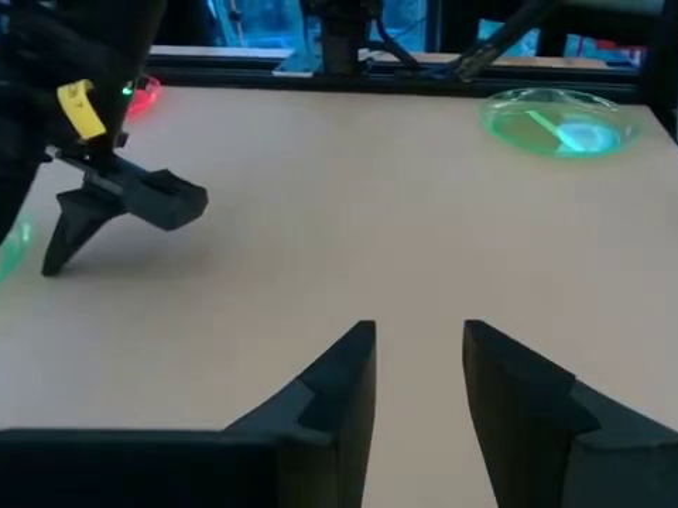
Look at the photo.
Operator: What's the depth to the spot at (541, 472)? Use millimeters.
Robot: Approximately 64 mm.
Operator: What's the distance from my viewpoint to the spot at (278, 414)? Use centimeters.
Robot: Approximately 6.2 cm.
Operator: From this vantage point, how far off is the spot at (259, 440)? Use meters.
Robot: Approximately 0.035 m.
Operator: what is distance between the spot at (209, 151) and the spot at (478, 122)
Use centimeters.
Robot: Approximately 28.0 cm.
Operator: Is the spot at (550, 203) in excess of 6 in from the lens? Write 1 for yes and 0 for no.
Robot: 1
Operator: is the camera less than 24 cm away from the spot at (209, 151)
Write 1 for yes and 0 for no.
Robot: 0
